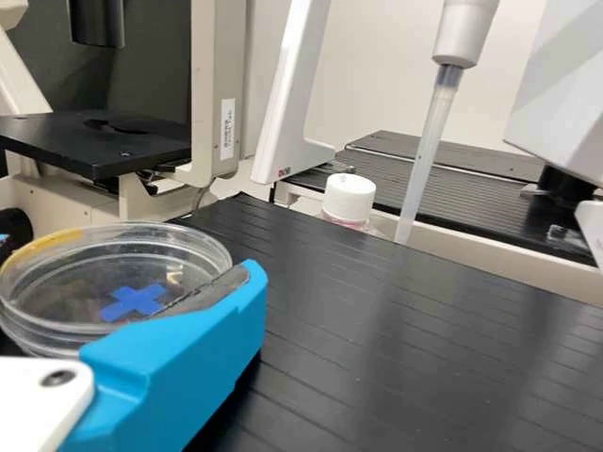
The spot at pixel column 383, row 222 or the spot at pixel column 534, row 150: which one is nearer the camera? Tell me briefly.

The spot at pixel column 383, row 222 is closer.

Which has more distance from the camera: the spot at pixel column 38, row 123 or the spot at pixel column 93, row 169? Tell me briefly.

The spot at pixel column 38, row 123, by depth.

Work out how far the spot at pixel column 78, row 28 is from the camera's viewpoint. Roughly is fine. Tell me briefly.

Around 385mm.

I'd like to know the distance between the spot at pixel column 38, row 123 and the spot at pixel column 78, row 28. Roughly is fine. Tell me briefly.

Approximately 96mm.

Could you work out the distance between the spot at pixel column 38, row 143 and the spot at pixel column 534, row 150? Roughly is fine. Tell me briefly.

Around 476mm.

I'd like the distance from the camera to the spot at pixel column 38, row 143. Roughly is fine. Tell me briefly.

About 344mm.

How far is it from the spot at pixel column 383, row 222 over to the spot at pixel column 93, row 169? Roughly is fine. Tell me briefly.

The distance is about 239mm.

